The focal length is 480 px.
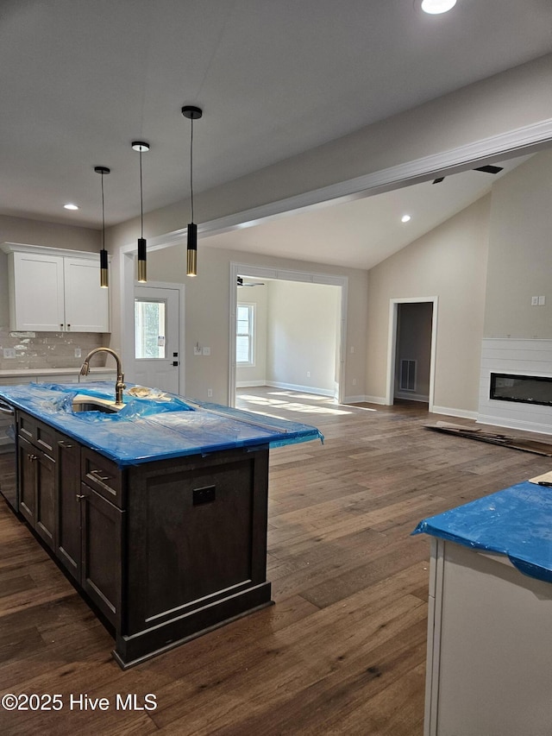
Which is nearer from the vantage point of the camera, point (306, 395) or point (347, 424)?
point (347, 424)

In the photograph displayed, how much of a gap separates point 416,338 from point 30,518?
28.5ft

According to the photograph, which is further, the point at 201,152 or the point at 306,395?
the point at 306,395

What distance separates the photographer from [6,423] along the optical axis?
11.4 ft

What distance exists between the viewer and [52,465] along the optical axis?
2.68m

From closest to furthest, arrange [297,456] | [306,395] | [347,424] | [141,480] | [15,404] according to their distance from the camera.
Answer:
1. [141,480]
2. [15,404]
3. [297,456]
4. [347,424]
5. [306,395]

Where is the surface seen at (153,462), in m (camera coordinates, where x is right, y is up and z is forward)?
(-0.50, -0.38, 1.95)

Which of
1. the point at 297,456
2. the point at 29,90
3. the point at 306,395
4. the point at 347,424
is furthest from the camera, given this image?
the point at 306,395

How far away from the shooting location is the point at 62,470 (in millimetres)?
2535

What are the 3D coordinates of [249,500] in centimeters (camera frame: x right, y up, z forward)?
(-13, -63, 229)

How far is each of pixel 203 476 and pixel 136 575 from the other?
0.47 m

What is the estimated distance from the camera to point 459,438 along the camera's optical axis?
6.50 metres

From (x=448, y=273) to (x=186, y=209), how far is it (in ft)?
17.0

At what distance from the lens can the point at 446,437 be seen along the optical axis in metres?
6.57

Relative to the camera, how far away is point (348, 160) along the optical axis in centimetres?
325

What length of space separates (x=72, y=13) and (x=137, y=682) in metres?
2.76

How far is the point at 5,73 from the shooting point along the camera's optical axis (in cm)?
255

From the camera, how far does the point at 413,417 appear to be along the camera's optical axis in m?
8.08

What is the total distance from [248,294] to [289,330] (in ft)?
4.32

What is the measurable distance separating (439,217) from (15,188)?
6.35 m

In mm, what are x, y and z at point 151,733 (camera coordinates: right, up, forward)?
(-421, -1236, 1627)

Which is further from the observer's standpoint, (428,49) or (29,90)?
(29,90)

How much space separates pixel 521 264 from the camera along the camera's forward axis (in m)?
6.87
